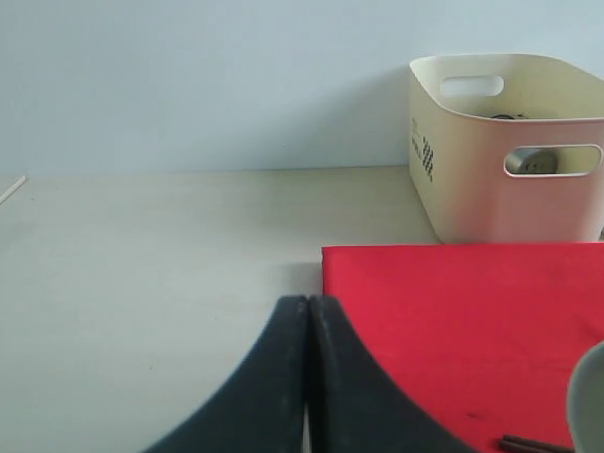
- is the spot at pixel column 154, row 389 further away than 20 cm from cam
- Yes
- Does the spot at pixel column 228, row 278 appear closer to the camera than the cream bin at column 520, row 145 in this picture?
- No
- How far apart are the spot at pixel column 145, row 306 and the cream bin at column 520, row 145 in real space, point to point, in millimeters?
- Approx. 313 mm
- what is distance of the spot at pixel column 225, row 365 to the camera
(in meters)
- Approx. 0.362 m
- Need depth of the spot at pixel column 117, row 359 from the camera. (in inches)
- Approx. 14.7 in
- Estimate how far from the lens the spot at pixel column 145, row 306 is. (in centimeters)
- Approx. 42.2 cm
